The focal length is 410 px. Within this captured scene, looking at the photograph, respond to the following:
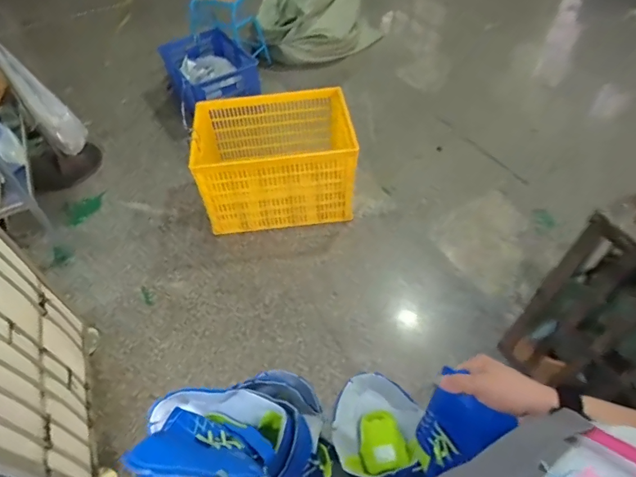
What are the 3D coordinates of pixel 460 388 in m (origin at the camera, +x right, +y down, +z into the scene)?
(0.162, 0.171, 0.473)

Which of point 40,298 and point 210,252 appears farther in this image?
point 210,252

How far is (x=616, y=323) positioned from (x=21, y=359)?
1.334 metres

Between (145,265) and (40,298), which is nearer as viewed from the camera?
(40,298)

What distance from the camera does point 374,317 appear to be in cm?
160.7

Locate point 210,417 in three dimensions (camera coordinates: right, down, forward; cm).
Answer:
(-14.7, 24.2, 54.4)

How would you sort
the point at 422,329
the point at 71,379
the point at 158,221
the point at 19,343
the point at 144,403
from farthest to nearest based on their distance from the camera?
the point at 158,221 → the point at 422,329 → the point at 144,403 → the point at 71,379 → the point at 19,343

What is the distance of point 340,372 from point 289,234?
0.676 meters

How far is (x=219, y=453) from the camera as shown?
0.436 meters

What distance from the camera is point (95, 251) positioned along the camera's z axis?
1.863 metres

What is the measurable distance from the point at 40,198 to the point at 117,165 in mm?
434

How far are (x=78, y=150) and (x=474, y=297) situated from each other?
2082 millimetres

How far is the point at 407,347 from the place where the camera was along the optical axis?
1.496 m

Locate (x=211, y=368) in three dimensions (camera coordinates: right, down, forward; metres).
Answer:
(-0.387, 0.471, 1.449)

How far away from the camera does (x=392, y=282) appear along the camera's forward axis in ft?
5.561

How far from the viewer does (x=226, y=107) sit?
75.43 inches

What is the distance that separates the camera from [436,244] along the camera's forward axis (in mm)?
1853

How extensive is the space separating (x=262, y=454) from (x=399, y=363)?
3.510 feet

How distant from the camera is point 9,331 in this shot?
894 millimetres

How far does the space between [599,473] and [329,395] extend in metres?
1.253

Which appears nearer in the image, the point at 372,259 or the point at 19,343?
the point at 19,343

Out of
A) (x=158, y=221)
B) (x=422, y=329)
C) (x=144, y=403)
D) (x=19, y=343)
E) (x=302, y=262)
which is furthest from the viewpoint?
(x=158, y=221)

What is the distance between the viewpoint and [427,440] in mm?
549
